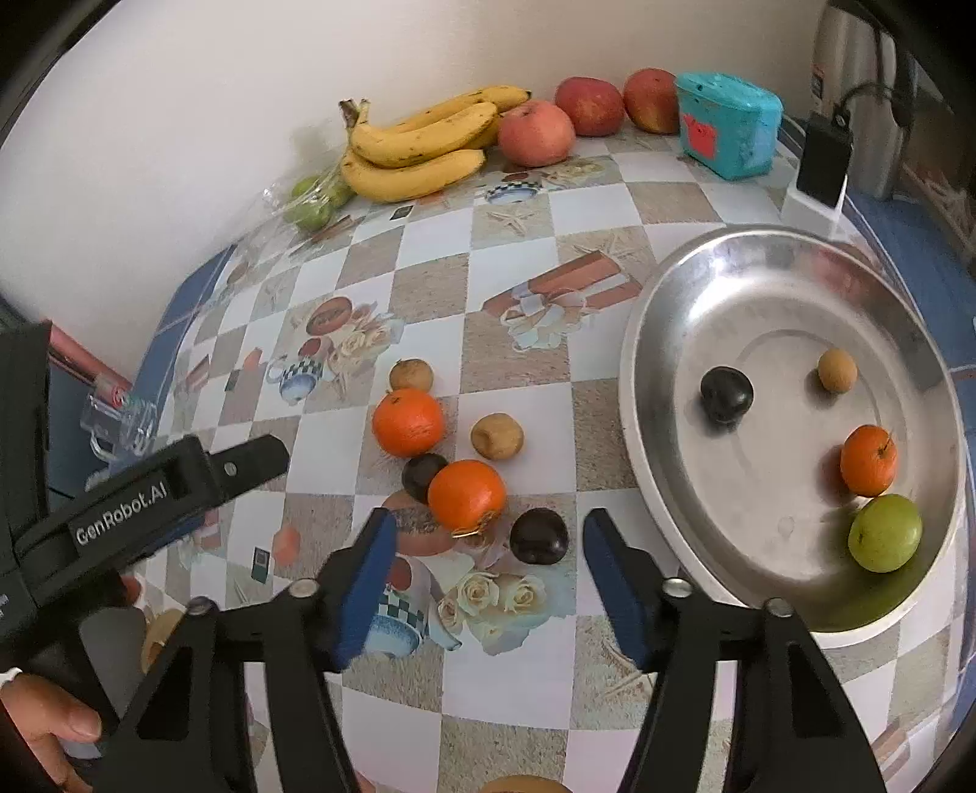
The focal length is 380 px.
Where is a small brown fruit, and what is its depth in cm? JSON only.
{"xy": [496, 436], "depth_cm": 18.3}
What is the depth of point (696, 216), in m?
0.219
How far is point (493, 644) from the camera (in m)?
0.162
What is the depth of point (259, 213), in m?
0.414
